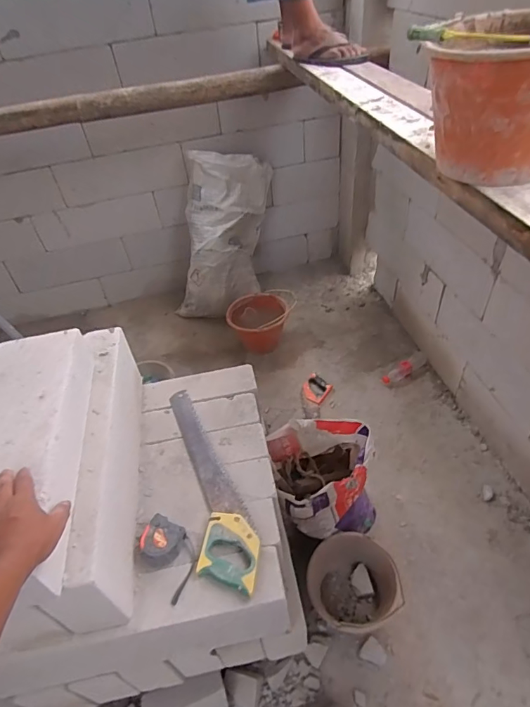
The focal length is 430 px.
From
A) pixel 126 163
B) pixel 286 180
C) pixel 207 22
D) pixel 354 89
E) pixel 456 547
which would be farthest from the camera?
pixel 286 180

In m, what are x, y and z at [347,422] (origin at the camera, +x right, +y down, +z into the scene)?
(0.234, 0.196, 1.222)

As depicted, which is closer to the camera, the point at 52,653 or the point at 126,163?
the point at 52,653

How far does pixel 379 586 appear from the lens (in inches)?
50.83

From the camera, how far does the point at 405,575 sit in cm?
134.6

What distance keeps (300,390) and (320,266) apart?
961 mm

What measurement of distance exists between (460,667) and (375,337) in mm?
1328

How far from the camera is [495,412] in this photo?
5.047ft

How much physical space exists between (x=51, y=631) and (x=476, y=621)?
1079 millimetres

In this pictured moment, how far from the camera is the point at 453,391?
1.783 meters

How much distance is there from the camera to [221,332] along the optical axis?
2.278m

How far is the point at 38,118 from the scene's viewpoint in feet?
5.046

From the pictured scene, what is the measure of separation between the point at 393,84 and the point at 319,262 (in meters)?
1.446

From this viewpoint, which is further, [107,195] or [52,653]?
[107,195]

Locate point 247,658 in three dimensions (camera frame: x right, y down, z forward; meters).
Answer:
(-0.042, 0.711, 1.008)

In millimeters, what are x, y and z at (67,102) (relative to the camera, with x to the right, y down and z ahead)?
(-704, -891, 1536)

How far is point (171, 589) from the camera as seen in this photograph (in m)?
0.792

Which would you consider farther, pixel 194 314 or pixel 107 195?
pixel 194 314

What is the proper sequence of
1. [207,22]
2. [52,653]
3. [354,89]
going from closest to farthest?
1. [52,653]
2. [354,89]
3. [207,22]

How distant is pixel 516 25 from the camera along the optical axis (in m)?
0.711

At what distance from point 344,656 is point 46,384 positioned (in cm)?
107.5

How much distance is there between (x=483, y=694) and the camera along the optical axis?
1.099 metres

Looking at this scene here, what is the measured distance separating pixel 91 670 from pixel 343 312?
181.4 centimetres
